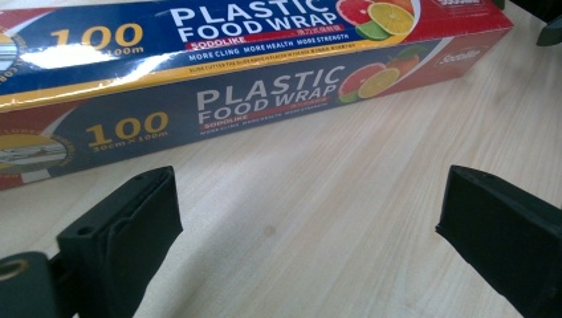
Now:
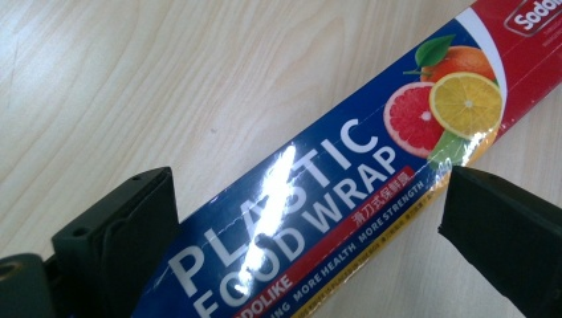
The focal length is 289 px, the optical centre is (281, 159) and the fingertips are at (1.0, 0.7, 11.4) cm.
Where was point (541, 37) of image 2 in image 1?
[448, 10]
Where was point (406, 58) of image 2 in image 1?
out of view
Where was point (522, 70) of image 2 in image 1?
[431, 18]
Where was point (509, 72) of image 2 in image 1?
[423, 15]
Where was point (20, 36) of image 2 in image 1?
out of view
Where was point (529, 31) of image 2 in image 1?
[443, 5]
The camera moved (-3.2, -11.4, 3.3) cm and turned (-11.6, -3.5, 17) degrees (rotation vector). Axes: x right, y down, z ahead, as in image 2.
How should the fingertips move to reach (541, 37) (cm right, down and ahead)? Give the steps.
Match in image 1: (448, 10)
Lens distortion: small
Without the rotation = (448, 10) rotated by (11.6, 3.5, -17) degrees = (431, -139)
Disparity in y = -139 − 37 = -176 px
Pixels from centre = -139 − 159 = -298 px
Depth = (focal length × move down − pixels from centre × move ahead) ÷ disparity = (289 × (-11.4) − (-298) × 3.3) ÷ (-176) = (-3294.6 − (-983.4)) ÷ (-176) = -2311.2 ÷ (-176) = 13.1 cm
Right of the camera = (x − centre x) × depth ÷ focal length = (541 − 281) × 13.1 ÷ 289 = 11.8 cm
Down from the camera = (y − centre y) × depth ÷ focal length = (37 − 159) × 13.1 ÷ 289 = -5.5 cm
From the fingertips = (right, down, depth) − fingertips = (11.8, -5.5, 13.1) − (1.0, 0.7, 11.4) = (10.8, -6.2, 1.7) cm
Between the fingers? no
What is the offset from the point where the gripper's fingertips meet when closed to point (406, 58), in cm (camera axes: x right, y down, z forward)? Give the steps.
Match in image 1: out of view, so can't triangulate
Depth by eye ≈ 12.2 cm
Right of the camera = (x − centre x) × depth ÷ focal length = (406 − 281) × 12.2 ÷ 289 = 5.3 cm
Down from the camera = (y − centre y) × depth ÷ focal length = (58 − 159) × 12.2 ÷ 289 = -4.3 cm
From the fingertips = (right, down, depth) − fingertips = (5.3, -4.3, 12.2) − (1.0, 0.7, 11.4) = (4.3, -5.0, 0.8) cm
Between the fingers? no
